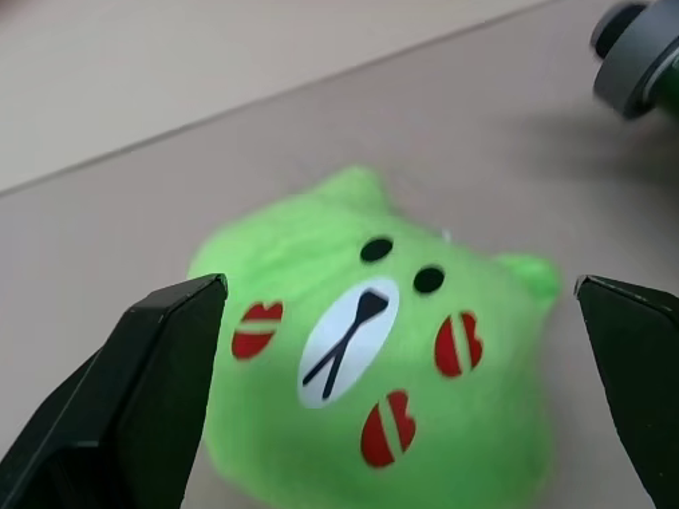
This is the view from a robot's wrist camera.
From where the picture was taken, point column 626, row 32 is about 16.1 centimetres away.
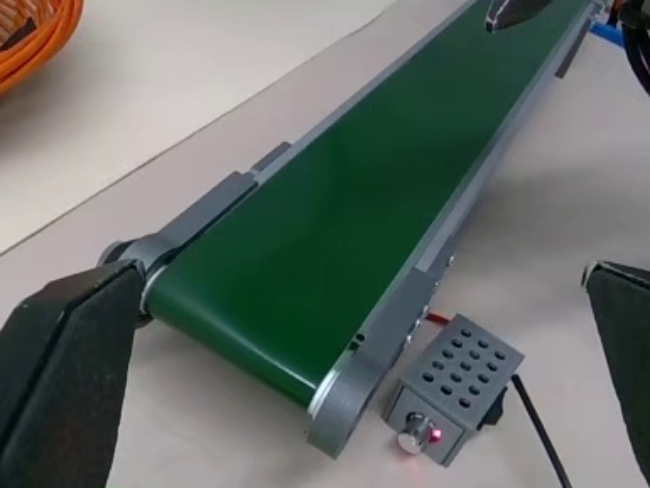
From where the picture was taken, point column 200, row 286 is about 25.4 centimetres away.
